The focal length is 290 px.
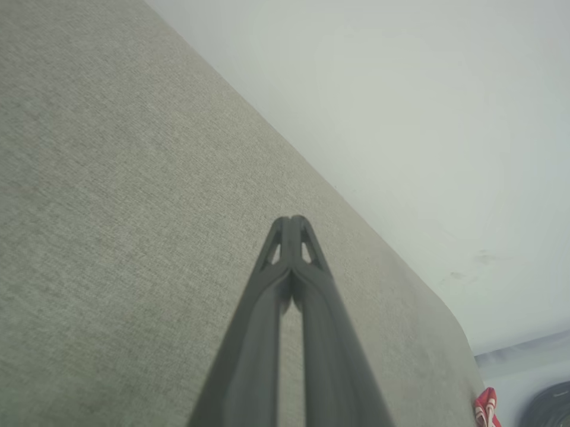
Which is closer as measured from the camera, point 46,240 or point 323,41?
point 46,240

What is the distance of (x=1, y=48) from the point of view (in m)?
0.183

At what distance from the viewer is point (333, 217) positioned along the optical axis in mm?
407

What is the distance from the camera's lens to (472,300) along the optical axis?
0.921 meters

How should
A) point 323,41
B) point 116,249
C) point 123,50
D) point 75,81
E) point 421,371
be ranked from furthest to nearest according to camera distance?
point 323,41
point 421,371
point 123,50
point 75,81
point 116,249

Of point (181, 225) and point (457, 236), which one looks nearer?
point (181, 225)

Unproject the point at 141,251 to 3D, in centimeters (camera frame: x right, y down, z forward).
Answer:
(-8.8, 2.3, 18.4)

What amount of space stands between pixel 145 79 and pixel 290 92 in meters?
0.368

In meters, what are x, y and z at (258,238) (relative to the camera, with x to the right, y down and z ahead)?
(-0.023, 0.022, 0.267)

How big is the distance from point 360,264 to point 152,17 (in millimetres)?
404

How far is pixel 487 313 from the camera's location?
957 millimetres

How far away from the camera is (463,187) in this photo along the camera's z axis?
0.670 m

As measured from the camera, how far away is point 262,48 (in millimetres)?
543

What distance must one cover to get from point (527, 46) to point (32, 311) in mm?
742

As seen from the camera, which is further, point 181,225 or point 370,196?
point 370,196

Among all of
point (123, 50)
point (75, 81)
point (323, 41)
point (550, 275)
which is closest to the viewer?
point (75, 81)

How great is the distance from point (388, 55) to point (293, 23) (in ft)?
0.603

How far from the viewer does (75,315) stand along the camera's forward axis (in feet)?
0.487

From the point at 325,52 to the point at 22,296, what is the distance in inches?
22.00

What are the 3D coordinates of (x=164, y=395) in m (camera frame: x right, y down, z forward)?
(-0.064, 0.098, 0.162)

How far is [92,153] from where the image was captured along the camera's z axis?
19.3 cm

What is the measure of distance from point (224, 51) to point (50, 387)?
577mm

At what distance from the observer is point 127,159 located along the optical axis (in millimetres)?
211
